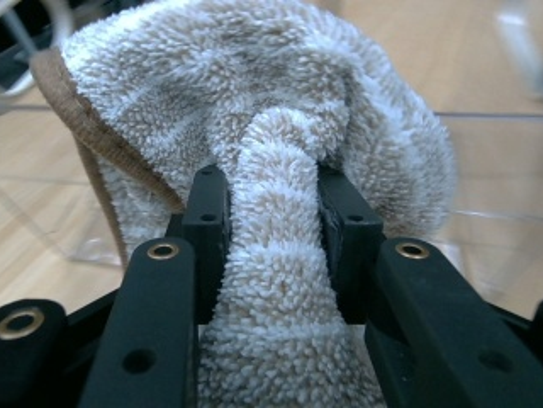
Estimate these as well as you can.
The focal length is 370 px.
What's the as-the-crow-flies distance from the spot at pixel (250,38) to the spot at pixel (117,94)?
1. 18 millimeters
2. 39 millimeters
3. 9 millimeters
2
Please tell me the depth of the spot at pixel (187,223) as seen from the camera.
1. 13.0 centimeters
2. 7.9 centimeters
2
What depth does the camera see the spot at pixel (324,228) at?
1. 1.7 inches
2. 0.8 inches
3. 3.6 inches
3
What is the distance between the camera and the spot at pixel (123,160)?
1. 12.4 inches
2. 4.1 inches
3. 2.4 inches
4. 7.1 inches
2
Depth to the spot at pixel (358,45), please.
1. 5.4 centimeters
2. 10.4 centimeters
2
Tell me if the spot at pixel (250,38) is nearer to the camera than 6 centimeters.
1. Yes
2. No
2
